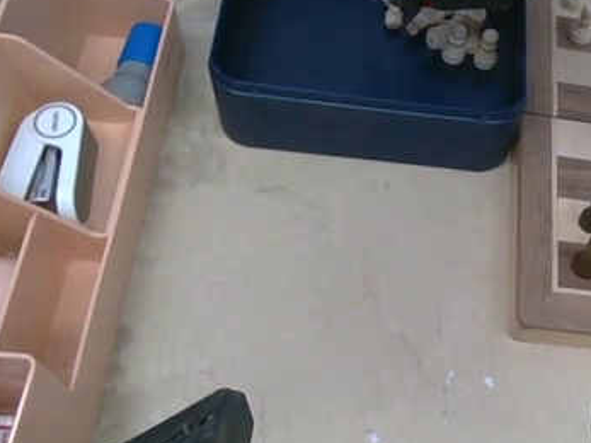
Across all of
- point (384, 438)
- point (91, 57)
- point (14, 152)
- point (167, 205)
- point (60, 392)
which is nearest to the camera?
point (60, 392)

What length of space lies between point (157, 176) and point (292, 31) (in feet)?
0.45

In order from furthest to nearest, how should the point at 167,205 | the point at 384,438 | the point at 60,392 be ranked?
the point at 167,205 > the point at 384,438 > the point at 60,392

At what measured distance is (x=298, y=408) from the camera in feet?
1.29

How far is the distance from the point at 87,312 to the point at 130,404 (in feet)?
0.17

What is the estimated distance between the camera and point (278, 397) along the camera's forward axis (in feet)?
1.30

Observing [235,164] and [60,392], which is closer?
[60,392]

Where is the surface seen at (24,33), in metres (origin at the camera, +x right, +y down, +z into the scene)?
(-0.137, -0.098, 0.437)

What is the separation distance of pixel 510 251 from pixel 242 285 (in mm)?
158

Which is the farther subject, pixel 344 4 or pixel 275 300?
pixel 344 4

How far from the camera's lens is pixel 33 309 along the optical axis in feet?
1.26

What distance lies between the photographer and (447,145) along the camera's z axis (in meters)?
0.44

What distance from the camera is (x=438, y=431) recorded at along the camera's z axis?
382 millimetres

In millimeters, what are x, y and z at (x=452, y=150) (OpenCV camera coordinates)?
(96, -43, 443)

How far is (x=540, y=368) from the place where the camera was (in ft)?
1.30

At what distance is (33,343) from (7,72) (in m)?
0.14

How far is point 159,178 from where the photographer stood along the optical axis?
46.6 centimetres

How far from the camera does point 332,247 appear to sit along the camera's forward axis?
43.8cm

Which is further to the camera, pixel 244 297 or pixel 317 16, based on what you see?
pixel 317 16

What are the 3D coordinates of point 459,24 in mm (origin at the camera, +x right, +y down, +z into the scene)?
(109, -131, 485)

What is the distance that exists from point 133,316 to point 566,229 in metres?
0.25

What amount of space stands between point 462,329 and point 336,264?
8.3 cm

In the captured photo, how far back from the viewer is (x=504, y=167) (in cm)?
46.0
